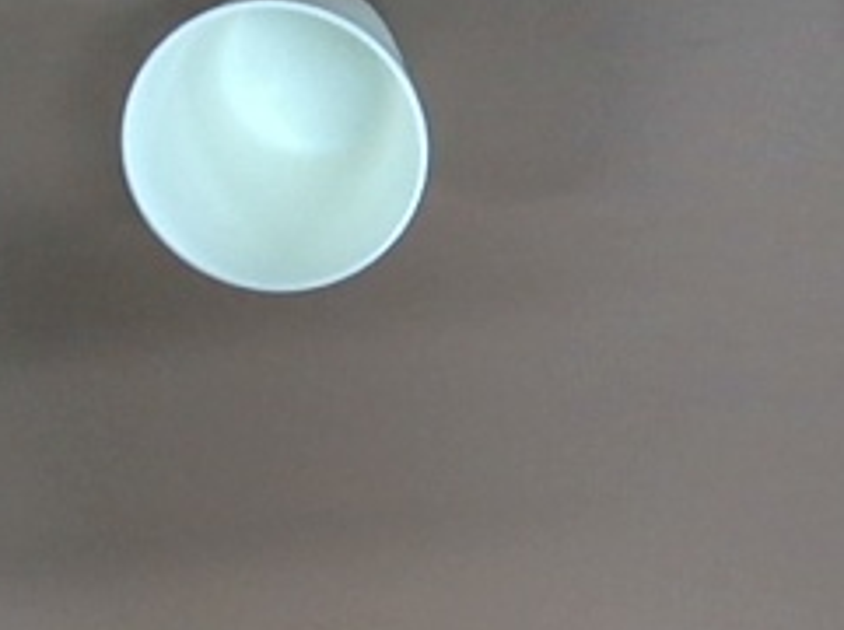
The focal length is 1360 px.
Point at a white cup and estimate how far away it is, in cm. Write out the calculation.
Position in the image: (299, 169)
Edges: (136, 203), (410, 86)
Span in the image = √((410 − 136)² + (203 − 86)²) = 298 px
True span ≈ 8.0 cm
Depth = focal length × true span / span in the image = 1360 × 8.0 / 298 = 36.5 cm
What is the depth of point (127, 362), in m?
0.457
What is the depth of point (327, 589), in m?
0.502
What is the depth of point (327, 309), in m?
0.448
